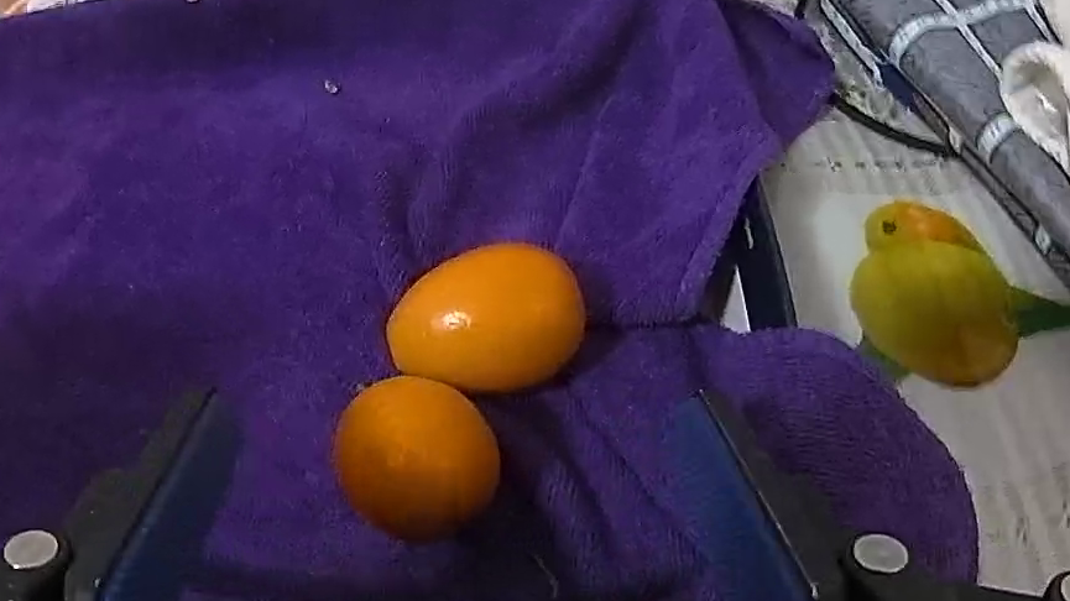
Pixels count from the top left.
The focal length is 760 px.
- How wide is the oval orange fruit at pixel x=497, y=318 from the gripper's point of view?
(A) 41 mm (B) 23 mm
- A
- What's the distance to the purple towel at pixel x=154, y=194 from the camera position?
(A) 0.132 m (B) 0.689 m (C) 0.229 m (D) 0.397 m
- C
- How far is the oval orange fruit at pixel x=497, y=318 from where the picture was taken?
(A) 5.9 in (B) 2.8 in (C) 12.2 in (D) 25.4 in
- A
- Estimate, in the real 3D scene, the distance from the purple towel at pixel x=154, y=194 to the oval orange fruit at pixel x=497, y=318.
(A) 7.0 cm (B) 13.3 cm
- B
